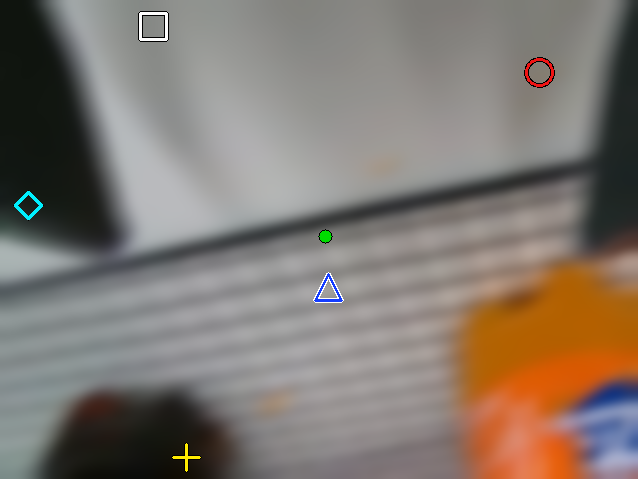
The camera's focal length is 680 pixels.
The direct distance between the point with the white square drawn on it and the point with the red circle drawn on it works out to 8.2 centimeters.
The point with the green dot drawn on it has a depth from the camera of 18.5 centimeters.
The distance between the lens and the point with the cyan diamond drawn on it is 8.4 centimeters.
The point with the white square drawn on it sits 14.7 centimeters from the camera.
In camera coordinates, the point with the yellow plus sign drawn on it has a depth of 21.6 centimeters.
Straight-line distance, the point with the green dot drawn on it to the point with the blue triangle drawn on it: 2.1 centimeters.
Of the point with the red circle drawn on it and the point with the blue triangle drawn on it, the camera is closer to the point with the red circle drawn on it.
